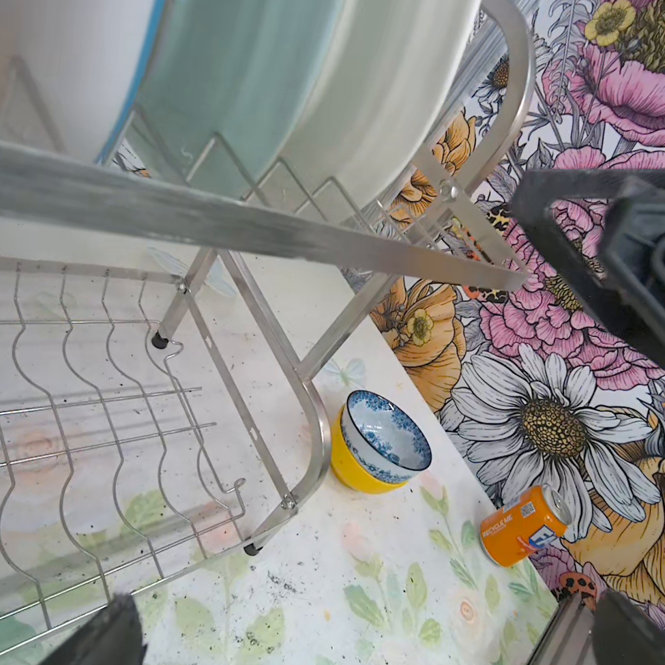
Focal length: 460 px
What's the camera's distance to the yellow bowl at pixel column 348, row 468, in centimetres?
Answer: approximately 51.4 cm
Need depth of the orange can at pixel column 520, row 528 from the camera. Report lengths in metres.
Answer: approximately 0.601 m
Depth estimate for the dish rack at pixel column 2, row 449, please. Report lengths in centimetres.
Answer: approximately 34.0 cm
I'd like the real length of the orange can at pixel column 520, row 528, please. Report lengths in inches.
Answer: approximately 4.8 in
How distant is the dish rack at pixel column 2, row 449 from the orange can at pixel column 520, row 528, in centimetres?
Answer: approximately 55.5 cm
